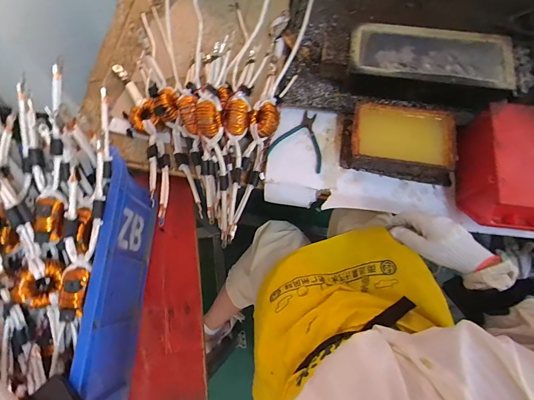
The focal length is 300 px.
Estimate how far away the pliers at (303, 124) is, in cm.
68.3
